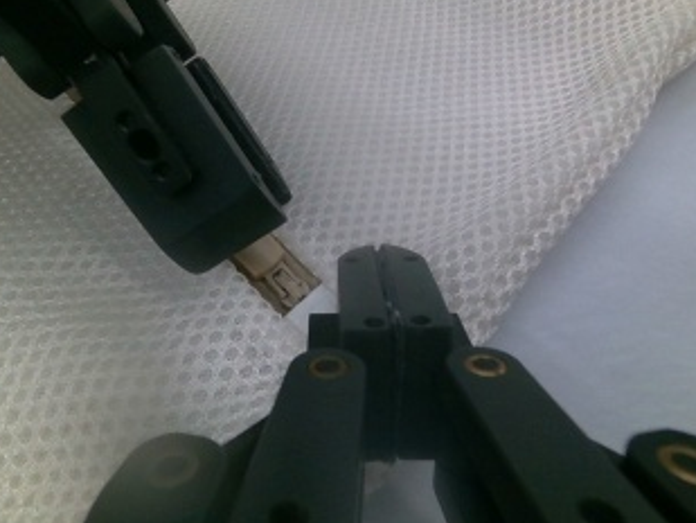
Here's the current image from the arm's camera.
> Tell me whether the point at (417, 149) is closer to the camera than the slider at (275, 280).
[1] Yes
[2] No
2
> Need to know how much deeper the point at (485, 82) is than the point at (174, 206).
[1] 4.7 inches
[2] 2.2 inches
2
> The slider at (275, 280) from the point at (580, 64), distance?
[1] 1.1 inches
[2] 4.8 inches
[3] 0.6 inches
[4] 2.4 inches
2
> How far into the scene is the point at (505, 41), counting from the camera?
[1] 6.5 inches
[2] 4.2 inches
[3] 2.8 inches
1
